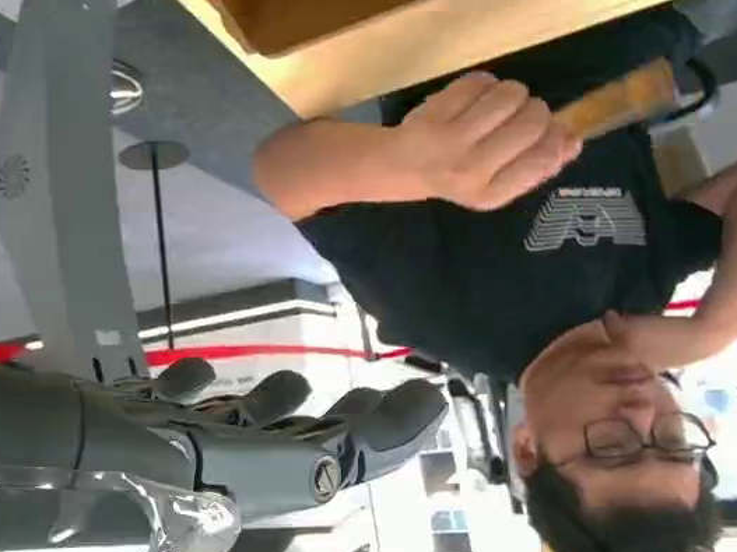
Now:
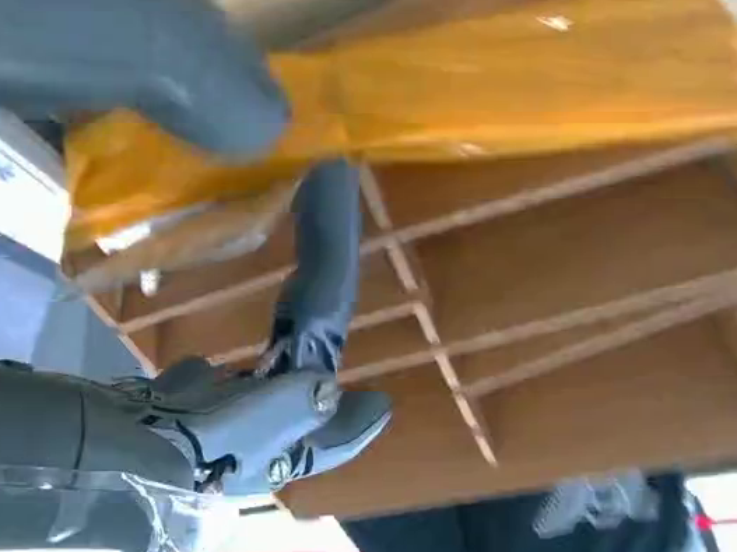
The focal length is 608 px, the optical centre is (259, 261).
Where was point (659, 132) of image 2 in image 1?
out of view
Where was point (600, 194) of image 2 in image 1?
out of view
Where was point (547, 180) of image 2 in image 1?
out of view
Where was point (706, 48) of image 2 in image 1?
out of view
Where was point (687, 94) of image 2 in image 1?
out of view
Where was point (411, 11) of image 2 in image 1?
out of view
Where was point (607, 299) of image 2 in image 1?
out of view
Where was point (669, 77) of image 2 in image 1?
out of view
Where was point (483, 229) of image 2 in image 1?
out of view
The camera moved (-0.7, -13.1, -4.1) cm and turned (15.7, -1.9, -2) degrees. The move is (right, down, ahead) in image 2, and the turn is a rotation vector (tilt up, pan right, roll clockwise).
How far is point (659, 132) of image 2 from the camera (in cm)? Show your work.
Match in image 1: out of view, so can't triangulate
Depth by eye: about 14.2 cm
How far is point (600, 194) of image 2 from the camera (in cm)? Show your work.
Match in image 1: out of view, so can't triangulate
Depth by eye: about 19.2 cm
